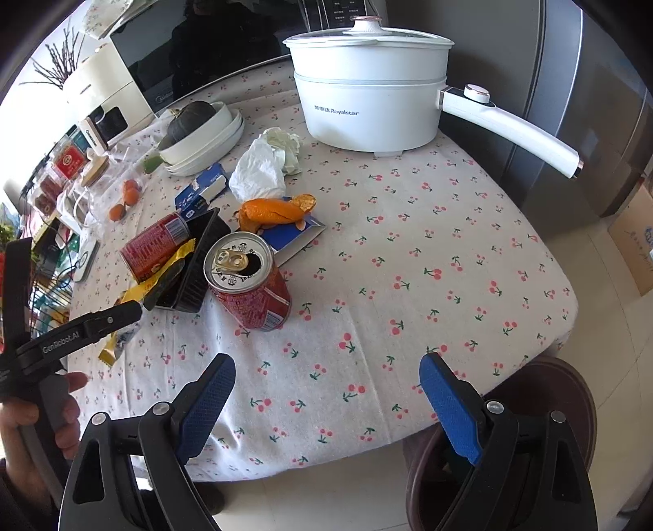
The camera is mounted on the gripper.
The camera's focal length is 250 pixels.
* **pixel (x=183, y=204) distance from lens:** 0.306 m
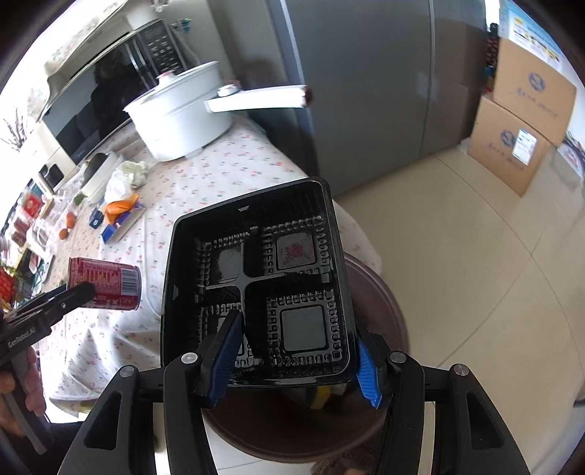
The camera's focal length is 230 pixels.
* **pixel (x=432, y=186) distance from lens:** 0.620 m
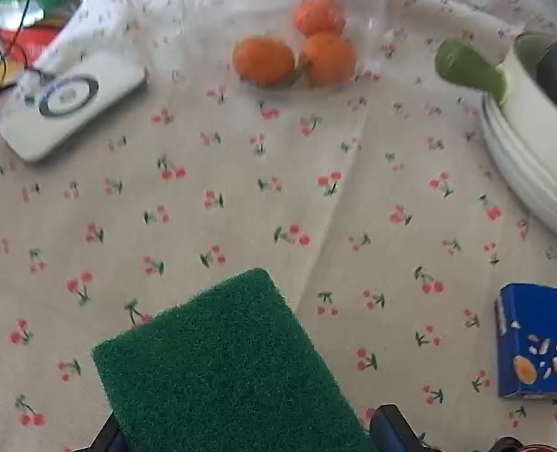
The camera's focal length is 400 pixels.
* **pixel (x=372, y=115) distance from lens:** 0.254 m
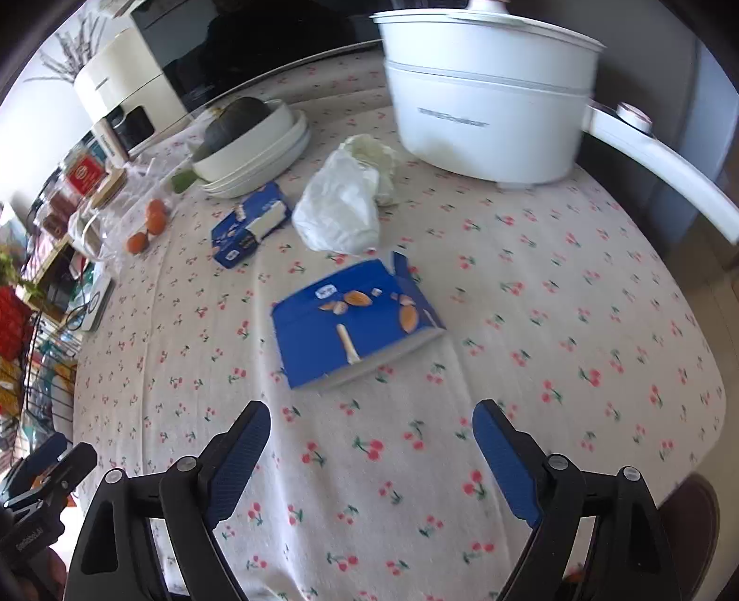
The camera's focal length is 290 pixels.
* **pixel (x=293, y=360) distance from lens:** 0.174 m
